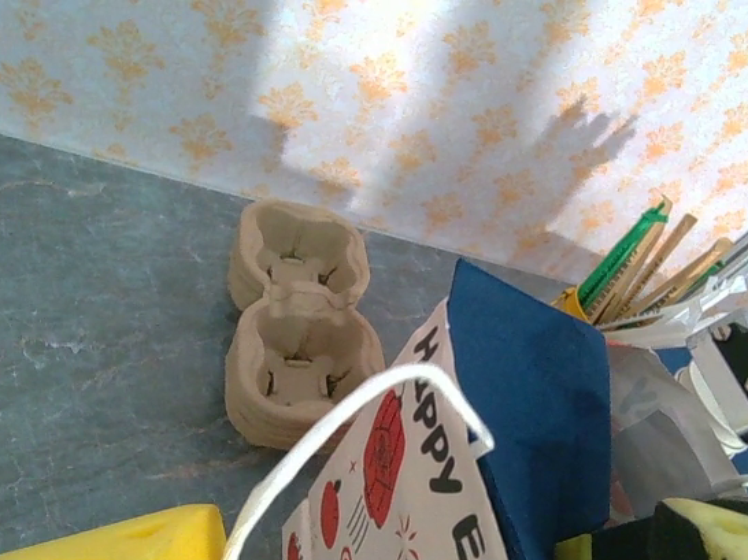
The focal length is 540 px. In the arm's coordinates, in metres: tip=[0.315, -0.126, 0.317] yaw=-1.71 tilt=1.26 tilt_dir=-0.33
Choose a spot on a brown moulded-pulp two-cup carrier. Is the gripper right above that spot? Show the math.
Brown moulded-pulp two-cup carrier: at (304, 348)
Going straight down, the gripper lands: below the picture
Offset right in the picture ≈ 0.022 m
Offset up in the picture ≈ 0.240 m
Picture right, in the arm's axes = (cos(yaw), sin(yaw)) = (cos(-1.71), sin(-1.71)) = (-0.139, -0.990)
Picture up, in the arm's axes = (-sin(yaw), cos(yaw)) = (0.990, -0.139)
Move = offset right * picture right + offset up * picture up = 0.022 * (-0.139, -0.990) + 0.240 * (0.990, -0.139) = (0.235, -0.055) m
New position = tip + move = (0.315, -0.126) + (0.235, -0.055) = (0.550, -0.181) m
Distance to move = sqrt(0.235^2 + (-0.055)^2) = 0.241 m
Lined up (within 0.02 m)? 0.241 >= 0.02, so no
